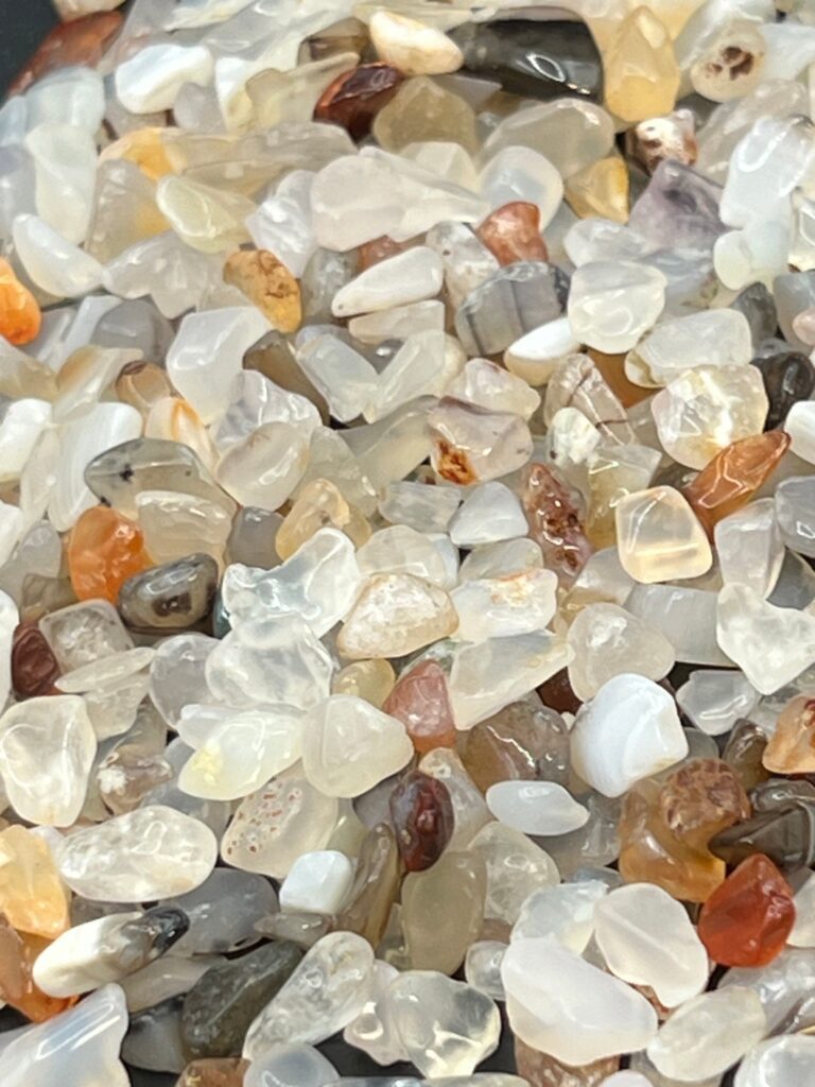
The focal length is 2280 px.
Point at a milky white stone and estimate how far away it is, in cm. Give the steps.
Location: (138, 856)
Edge pixels: (58, 866), (217, 846)
Size in the image = √((217 - 58)² + (866 - 846)²) = 160 px
Actual size ≈ 1.1 cm
Distance from the camera = focal length · actual size / size in the image = 2280 · 1.1 / 160 = 15.7 cm
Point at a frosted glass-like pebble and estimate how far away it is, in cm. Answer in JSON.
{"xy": [626, 734], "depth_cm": 15.4}
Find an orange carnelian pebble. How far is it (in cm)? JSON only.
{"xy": [748, 915], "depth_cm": 14.4}
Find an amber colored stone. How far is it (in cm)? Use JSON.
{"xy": [373, 886], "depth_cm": 15.0}
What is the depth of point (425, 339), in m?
0.18
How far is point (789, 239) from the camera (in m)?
0.18
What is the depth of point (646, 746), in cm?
15.4
